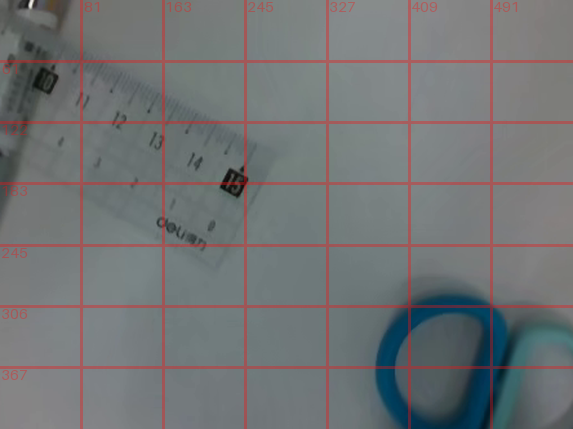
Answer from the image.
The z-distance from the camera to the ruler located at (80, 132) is 182 millimeters.
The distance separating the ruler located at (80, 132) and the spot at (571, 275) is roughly 118 millimeters.
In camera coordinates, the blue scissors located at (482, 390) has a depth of 179 millimeters.
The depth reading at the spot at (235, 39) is 183 millimeters.
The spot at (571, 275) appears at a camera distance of 182 millimeters.
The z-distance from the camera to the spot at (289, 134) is 183 millimeters.
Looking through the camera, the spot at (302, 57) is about 183 millimeters away.
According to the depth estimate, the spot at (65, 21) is 185 millimeters from the camera.
